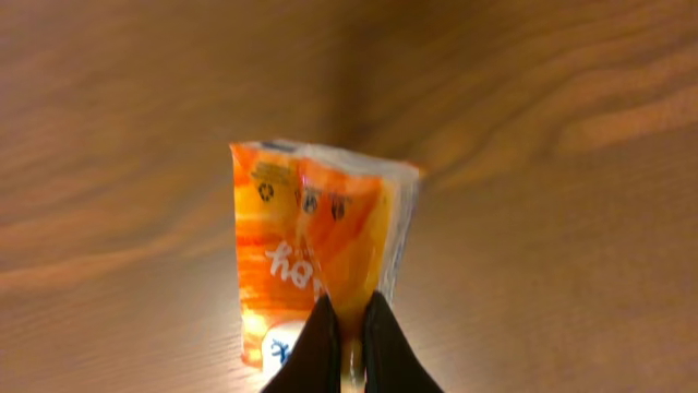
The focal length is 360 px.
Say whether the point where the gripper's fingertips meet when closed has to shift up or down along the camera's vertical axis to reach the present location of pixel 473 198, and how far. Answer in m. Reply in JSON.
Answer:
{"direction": "up", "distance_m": 0.033}

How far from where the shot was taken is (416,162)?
0.648ft

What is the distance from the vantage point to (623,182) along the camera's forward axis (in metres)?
0.194

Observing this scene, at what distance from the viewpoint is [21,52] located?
20.1 cm

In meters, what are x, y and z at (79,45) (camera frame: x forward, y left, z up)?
(0.199, 0.151, 0.085)

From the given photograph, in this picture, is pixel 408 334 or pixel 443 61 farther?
pixel 408 334

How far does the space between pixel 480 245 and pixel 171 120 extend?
190 mm

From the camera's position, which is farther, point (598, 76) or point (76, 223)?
point (76, 223)

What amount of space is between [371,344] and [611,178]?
7.65 inches

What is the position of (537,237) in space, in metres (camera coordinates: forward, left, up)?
(0.199, -0.108, -0.024)

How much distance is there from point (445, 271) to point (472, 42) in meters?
0.127

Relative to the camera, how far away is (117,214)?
8.20 inches

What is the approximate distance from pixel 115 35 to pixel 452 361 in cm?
27.1

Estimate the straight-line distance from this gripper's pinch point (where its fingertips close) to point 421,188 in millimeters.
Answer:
119

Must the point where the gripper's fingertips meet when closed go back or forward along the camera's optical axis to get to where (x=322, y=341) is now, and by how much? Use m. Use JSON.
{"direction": "back", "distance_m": 0.023}

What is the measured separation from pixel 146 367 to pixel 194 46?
0.641ft

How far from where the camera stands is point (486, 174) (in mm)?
197

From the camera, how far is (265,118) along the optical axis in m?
0.198

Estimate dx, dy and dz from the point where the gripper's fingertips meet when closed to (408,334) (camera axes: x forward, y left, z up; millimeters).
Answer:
(116, -38, -49)

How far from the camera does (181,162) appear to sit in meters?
0.203

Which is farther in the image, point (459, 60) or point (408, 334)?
point (408, 334)

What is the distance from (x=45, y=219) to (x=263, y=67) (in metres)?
0.161

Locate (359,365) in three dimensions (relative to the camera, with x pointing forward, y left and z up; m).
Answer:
(0.065, -0.003, -0.031)

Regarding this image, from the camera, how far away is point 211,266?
8.24 inches

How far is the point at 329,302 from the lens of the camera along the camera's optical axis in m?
0.088
